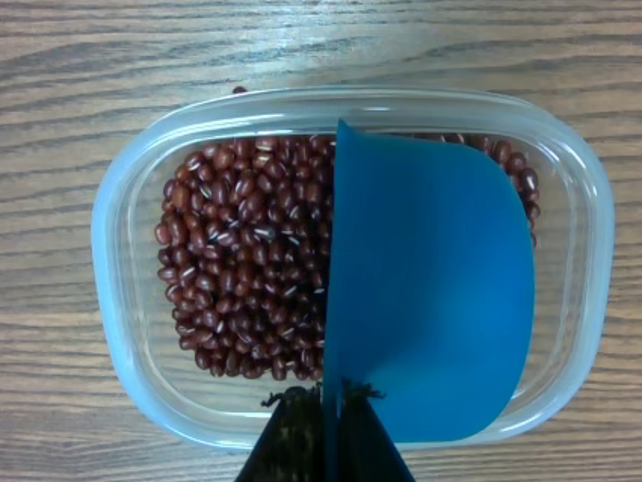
1. How far away from the viewer does the beans at [242, 253] sit, in inches?
~6.7 in
2. I'd like the distance from the camera to pixel [65, 147]. Give it in inches.
~8.4 in
3. At what distance from the camera does the tub at [117, 253] appear, in inches?
~5.9 in
4. how about pixel [204, 148], is it farther than 5 in from the camera
Write 1 for yes and 0 for no.
1
5. What's the camera depth reading for pixel [391, 117], in inches?
~5.7 in
